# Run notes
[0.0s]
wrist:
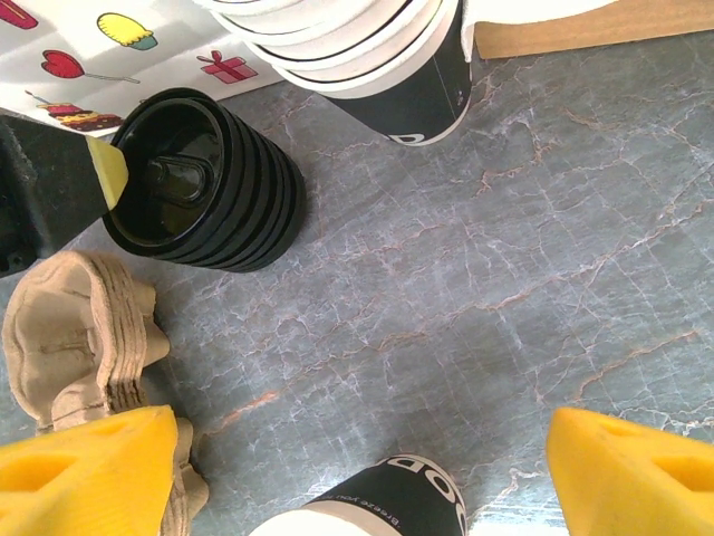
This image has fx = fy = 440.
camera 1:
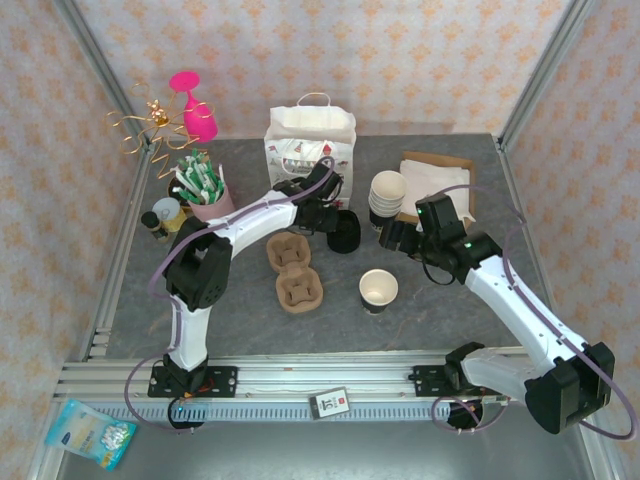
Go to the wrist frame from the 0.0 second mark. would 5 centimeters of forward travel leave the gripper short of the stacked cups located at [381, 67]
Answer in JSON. {"answer": true}
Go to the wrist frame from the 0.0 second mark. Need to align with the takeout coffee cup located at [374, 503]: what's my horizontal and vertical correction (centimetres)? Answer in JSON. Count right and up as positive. {"right_cm": 0.5, "up_cm": -8.9}
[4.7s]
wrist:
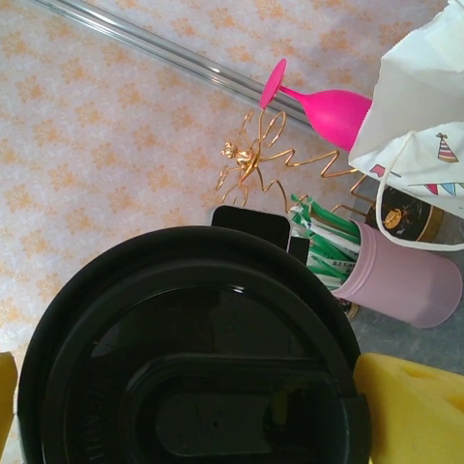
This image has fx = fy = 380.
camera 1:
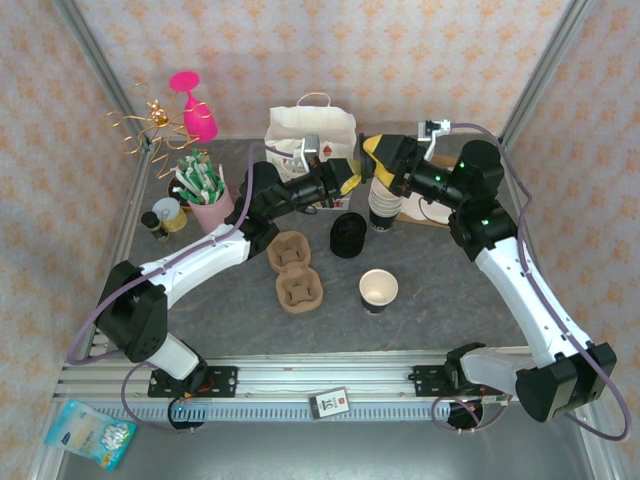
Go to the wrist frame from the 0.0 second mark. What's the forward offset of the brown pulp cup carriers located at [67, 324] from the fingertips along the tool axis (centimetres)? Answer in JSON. {"answer_cm": 20.9}
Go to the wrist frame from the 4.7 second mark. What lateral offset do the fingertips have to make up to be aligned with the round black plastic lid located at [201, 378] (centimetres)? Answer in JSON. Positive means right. {"right_cm": 0.3}
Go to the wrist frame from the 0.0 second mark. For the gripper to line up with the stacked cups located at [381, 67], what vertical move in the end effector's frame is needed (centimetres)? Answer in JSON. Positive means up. {"up_cm": 6.8}
